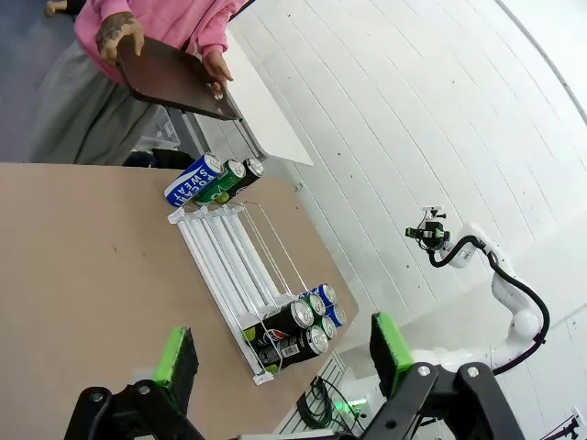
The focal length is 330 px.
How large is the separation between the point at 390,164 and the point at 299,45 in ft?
3.754

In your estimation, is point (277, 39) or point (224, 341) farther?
point (277, 39)

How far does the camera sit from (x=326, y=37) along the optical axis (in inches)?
85.42

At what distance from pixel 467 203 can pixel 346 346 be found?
4.118 ft

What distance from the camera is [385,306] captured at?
81.59 inches

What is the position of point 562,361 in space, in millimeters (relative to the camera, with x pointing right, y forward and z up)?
(1766, 1490, -906)

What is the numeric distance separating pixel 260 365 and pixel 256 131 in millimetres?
973

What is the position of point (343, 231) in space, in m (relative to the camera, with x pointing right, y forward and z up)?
(0.345, 2.171, -0.059)

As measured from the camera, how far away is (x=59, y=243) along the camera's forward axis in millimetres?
404

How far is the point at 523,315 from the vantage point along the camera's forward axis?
79.5cm

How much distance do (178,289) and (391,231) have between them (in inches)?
67.03

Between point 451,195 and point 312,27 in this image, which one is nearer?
point 451,195

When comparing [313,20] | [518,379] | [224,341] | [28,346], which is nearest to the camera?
[28,346]

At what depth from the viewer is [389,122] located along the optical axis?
202.8 cm

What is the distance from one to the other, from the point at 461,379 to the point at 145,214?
1.968ft

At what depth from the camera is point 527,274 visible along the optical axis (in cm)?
163.4

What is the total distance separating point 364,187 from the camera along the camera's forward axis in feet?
6.901

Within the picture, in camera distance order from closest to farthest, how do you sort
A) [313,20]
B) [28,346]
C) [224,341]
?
[28,346] → [224,341] → [313,20]

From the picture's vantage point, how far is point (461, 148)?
1.847 meters

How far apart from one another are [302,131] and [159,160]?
99.3 centimetres

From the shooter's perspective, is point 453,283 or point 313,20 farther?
point 313,20

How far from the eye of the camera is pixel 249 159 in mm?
764

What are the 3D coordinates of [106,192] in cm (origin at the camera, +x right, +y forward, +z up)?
(-33.0, 53.0, 5.5)
